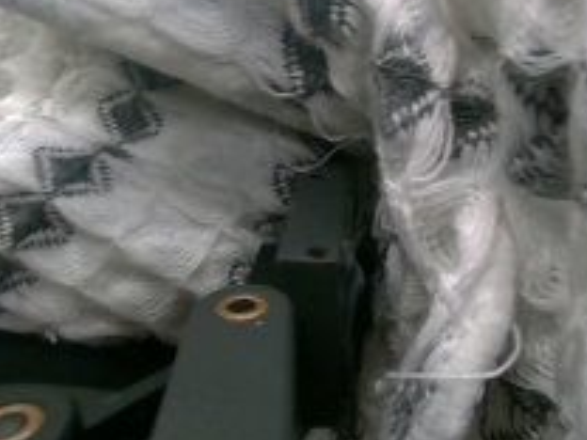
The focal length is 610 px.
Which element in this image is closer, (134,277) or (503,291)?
(503,291)

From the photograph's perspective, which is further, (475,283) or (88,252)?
(88,252)

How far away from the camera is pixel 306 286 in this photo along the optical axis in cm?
8.1

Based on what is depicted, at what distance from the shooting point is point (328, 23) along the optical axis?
0.089 m

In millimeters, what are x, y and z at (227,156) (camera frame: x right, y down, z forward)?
(-11, -11, 109)

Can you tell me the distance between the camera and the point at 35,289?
113 millimetres

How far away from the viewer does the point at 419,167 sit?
0.080 meters

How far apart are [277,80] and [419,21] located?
0.025 m

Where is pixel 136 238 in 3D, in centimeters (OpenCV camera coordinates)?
(-2.6, 0.3, 10.7)

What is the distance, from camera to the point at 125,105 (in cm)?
10.6

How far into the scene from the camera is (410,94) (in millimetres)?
80

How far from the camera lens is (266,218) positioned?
0.367ft

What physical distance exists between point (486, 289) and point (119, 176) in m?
0.064

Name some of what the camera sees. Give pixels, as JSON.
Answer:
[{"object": "cloth", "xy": [198, 77]}]

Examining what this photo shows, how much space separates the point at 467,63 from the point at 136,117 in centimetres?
5.6

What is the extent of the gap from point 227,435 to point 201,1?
0.063 m

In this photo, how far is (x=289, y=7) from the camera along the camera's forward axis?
3.54 inches
